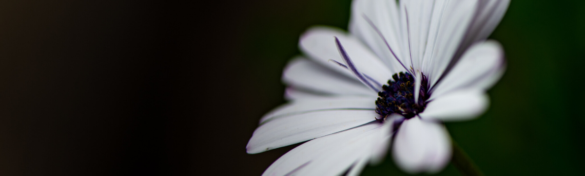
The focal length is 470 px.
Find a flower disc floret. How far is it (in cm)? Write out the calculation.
Position in the image: (401, 97)
Edges: (375, 109), (427, 84)
Size in pixels = √((427 - 375)² + (109 - 84)²) = 58 px
Actual size ≈ 1.1 cm
Distance = focal length × actual size / size in pixels = 470 × 1.1 / 58 = 8.9 cm
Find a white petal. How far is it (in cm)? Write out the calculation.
Position in the image: (305, 127)
Edges: (248, 142), (374, 112)
Size in pixels = √((374 - 248)² + (142 - 112)²) = 130 px
Actual size ≈ 2.5 cm
Distance = focal length × actual size / size in pixels = 470 × 2.5 / 130 = 9.0 cm
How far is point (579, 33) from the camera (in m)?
0.114
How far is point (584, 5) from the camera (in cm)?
11.4
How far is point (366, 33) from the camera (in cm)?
9.9
